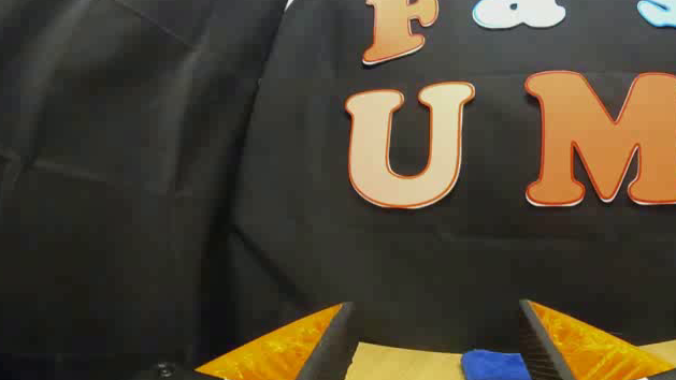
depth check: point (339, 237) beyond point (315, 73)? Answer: no
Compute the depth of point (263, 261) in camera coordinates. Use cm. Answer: Depth: 90.3 centimetres.
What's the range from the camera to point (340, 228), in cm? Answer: 80.9 centimetres, roughly.
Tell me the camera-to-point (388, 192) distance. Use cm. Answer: 75.8 centimetres from the camera.
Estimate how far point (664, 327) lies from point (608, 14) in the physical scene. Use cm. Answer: roughly 85.1 centimetres
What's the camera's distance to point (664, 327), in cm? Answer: I'd estimate 41.4 centimetres.
